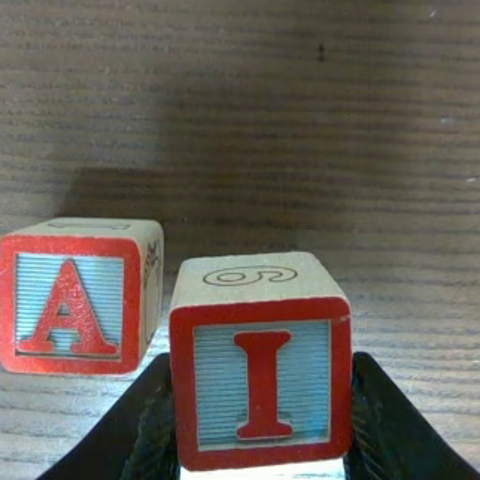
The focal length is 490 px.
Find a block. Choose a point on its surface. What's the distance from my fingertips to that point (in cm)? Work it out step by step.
Where the fingertips would meet: pixel (249, 383), depth ≈ 9.5 cm
Block: pixel (258, 325), depth ≈ 7.6 cm
Ahead = object depth - fingertip depth = 7.6 - 9.5 = -1.9 cm
Right of the fingertips ≈ 0.2 cm
Down from the fingertips ≈ -1.6 cm
Straight-line distance = √(ahead² + right² + down²) = √((-1.9)² + 0.2² + (-1.6)²) = 2.5 cm
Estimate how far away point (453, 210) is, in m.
0.13
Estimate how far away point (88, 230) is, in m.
0.11
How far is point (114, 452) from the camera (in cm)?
6.3
